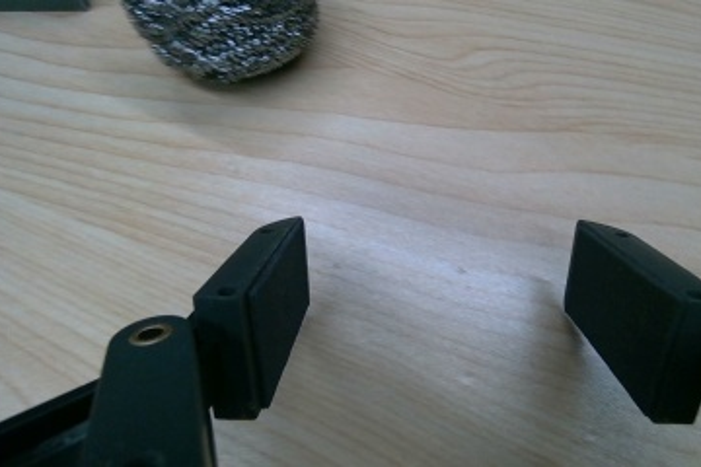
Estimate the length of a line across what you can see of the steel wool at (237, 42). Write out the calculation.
Real size ≈ 4.8 cm
Edges: (150, 42), (308, 42)
Apparent size = 308 − 150 = 158 px
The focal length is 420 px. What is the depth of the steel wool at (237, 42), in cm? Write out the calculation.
Depth = focal length × real size / apparent size = 420 × 4.8 / 158 = 12.8 cm
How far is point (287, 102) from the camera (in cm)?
14.7
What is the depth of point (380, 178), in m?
0.133
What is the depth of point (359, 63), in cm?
15.5
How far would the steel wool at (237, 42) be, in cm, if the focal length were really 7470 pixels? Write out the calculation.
Depth = focal length × real size / apparent size = 7470 × 4.8 / 158 = 226.9 cm
